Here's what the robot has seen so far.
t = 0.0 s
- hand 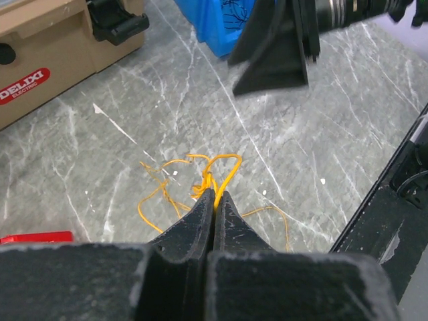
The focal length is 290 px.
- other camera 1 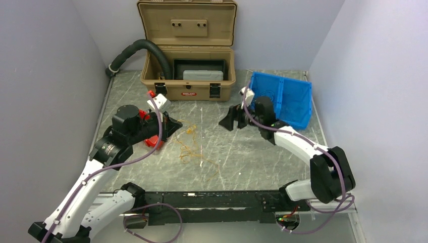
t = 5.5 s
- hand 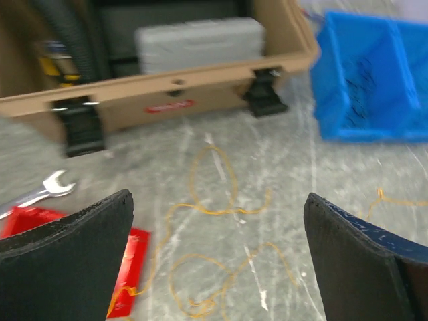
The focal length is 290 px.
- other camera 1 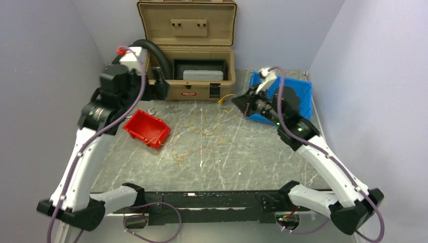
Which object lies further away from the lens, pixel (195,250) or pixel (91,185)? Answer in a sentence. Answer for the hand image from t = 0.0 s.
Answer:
When pixel (195,250) and pixel (91,185) are compared by camera distance, the farther is pixel (91,185).
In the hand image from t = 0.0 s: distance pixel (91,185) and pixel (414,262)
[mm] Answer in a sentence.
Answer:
Between pixel (91,185) and pixel (414,262), the distance is 513 millimeters.
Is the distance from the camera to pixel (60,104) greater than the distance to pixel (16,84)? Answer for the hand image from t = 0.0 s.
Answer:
yep
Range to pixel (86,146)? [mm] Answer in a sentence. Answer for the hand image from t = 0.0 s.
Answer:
The camera sees pixel (86,146) at a depth of 446 millimeters.
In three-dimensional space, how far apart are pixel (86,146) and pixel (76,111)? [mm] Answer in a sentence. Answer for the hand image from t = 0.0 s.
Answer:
The Euclidean distance from pixel (86,146) to pixel (76,111) measures 62 millimeters.
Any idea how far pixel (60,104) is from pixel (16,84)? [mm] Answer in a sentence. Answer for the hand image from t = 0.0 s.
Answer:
A straight line from pixel (60,104) to pixel (16,84) would be 81 millimeters long.
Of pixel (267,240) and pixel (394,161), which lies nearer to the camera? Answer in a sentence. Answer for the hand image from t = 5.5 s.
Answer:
Between pixel (394,161) and pixel (267,240), the nearer to the camera turns out to be pixel (267,240).
